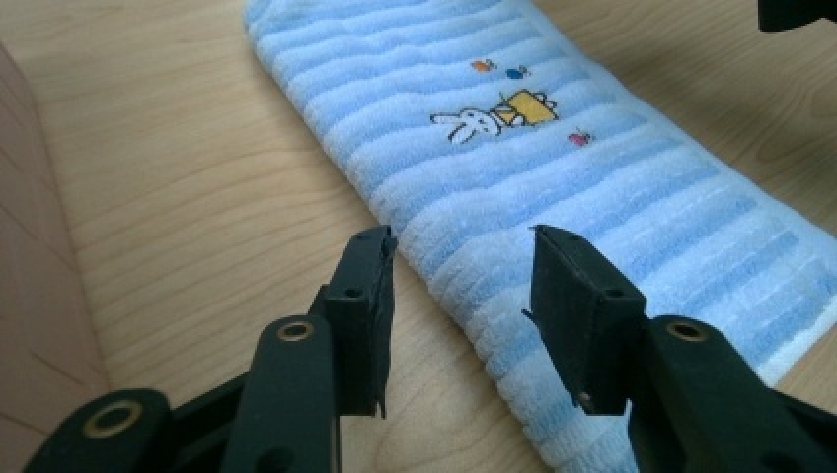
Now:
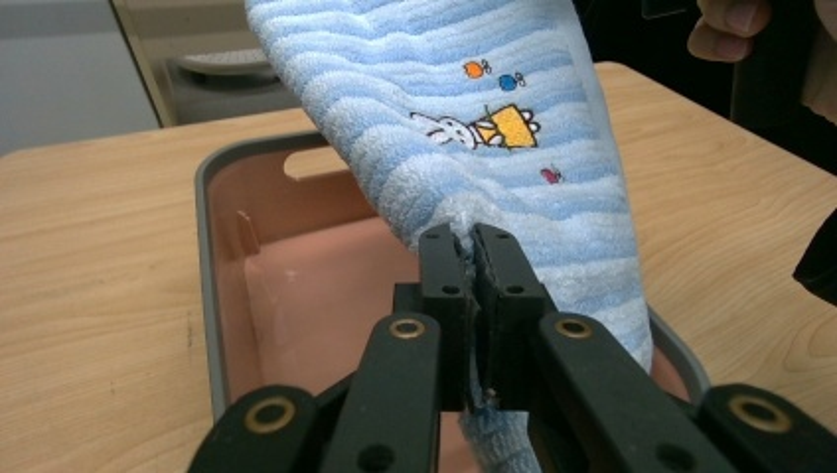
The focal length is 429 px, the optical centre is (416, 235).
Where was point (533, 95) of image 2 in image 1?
moved
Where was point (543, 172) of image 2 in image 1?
moved
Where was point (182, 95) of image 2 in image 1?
out of view
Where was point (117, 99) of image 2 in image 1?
out of view
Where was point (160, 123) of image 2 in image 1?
out of view
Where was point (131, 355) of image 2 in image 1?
out of view
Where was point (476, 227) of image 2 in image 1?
moved
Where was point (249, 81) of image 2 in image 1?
out of view
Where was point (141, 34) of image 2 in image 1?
out of view
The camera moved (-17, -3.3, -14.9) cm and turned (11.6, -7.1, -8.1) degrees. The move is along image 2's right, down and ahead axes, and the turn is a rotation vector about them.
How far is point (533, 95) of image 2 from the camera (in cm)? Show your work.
Same point in image 1: it moved, so can't triangulate
Depth ≈ 18.3 cm
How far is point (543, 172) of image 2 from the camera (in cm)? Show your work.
Same point in image 1: it moved, so can't triangulate
Depth ≈ 17.2 cm
